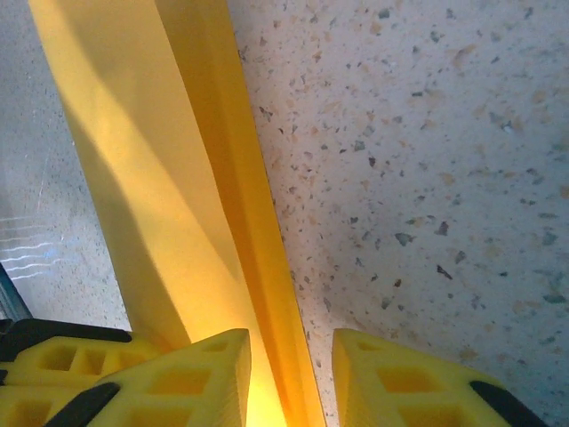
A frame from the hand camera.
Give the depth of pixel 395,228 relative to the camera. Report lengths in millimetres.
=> around 88 millimetres
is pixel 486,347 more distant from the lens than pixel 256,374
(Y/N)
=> N
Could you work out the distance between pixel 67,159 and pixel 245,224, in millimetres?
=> around 216 millimetres
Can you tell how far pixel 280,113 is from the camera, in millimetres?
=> around 110 millimetres
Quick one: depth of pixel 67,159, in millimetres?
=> around 259 millimetres
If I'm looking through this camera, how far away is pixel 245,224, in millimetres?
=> around 112 millimetres
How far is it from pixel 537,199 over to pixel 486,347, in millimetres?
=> around 34 millimetres
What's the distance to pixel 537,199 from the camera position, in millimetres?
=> around 67 millimetres
